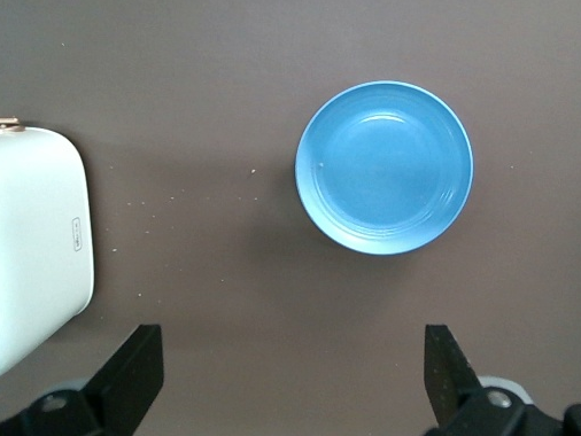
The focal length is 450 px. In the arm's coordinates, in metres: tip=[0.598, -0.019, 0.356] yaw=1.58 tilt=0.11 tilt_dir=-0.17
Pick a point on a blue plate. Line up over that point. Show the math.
Blue plate: pixel (384, 155)
Where the gripper would land: (319, 160)
Offset right in the image ≈ 0.074 m
Offset up in the image ≈ 0.003 m
Image right, in the arm's axes = (cos(yaw), sin(yaw)) = (cos(1.58), sin(1.58)) = (-0.009, 1.000)
Image up, in the arm's axes = (-sin(yaw), cos(yaw)) = (-1.000, -0.009)
Move = offset right · image right + offset up · image up = 0.074 · (-0.009, 1.000) + 0.003 · (-1.000, -0.009) = (-0.004, 0.074) m
Goal = tip + move = (0.598, -0.019) + (-0.004, 0.074) = (0.594, 0.055) m
Length of the move = √((-0.004)² + 0.074²) = 0.074 m
Already lined up (within 0.02 m)? 0.074 ≥ 0.02, so no
